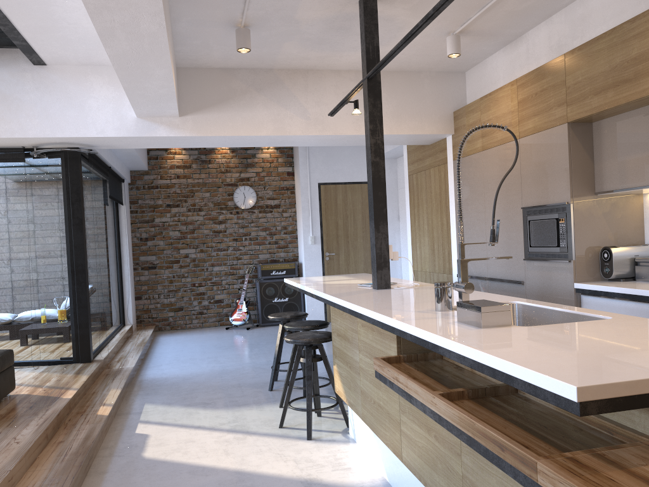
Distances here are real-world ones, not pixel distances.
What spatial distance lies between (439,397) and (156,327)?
7346 mm

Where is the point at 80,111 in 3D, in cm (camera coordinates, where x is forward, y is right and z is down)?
(485, -211, -121)

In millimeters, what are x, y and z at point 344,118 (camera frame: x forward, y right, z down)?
(5370, 191, -1279)

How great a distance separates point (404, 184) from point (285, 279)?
3.79 m

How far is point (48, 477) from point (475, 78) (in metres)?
4.80

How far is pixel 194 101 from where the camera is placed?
506 centimetres

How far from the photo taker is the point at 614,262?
385 cm

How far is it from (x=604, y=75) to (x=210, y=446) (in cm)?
341

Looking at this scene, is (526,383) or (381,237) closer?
(526,383)

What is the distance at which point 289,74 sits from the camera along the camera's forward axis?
5.25 metres

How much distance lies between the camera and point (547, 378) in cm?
134

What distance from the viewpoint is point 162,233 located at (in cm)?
847

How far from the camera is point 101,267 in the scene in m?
6.46

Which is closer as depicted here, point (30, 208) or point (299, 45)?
point (299, 45)

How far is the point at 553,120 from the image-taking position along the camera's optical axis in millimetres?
4072

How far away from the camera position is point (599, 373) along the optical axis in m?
1.34

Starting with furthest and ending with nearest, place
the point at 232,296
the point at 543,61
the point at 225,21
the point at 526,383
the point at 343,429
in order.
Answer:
1. the point at 232,296
2. the point at 543,61
3. the point at 225,21
4. the point at 343,429
5. the point at 526,383

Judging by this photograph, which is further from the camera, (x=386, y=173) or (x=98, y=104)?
(x=386, y=173)

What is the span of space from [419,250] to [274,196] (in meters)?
3.01

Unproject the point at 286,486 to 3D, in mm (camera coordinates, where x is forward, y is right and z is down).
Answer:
(2895, -194, 1208)

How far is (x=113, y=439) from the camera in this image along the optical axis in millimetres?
3744

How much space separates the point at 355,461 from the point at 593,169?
102 inches

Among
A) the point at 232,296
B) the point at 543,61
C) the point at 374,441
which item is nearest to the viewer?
the point at 374,441
